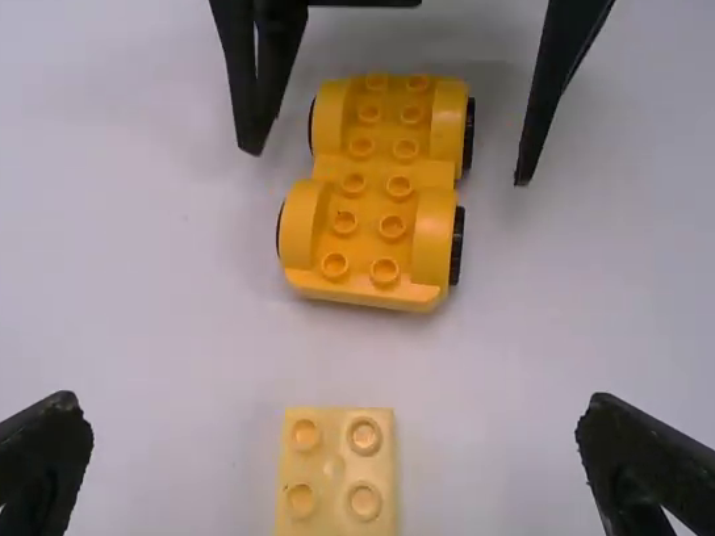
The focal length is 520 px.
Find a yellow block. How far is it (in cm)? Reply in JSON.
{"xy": [335, 497], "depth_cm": 13.3}
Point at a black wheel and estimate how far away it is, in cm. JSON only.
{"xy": [461, 210], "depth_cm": 16.4}
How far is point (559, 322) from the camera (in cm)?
16.6
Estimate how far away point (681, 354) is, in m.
0.155
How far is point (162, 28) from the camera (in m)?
0.278
